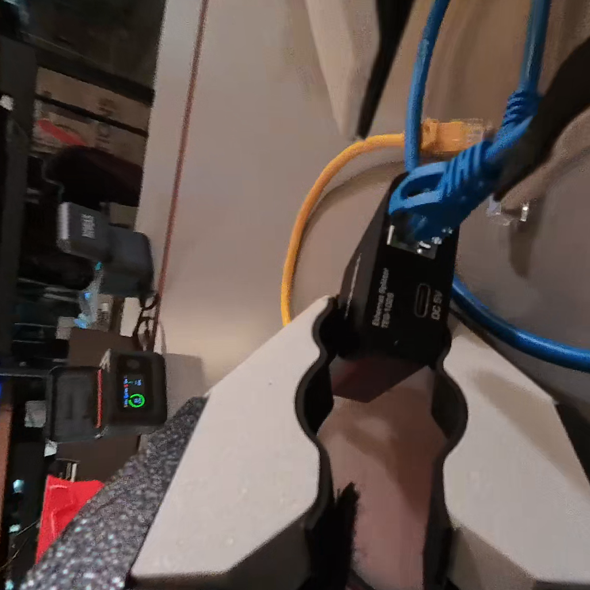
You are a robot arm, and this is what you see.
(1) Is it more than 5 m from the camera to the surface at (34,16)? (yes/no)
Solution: No
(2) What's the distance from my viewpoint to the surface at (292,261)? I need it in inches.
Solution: Approximately 10.7 in
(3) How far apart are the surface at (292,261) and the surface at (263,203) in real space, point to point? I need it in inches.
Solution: Approximately 2.9 in
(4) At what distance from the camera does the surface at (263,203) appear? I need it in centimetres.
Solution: Approximately 33.0 cm
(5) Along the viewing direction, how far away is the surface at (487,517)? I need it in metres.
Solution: Approximately 0.063 m
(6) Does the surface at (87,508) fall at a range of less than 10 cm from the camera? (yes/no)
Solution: Yes
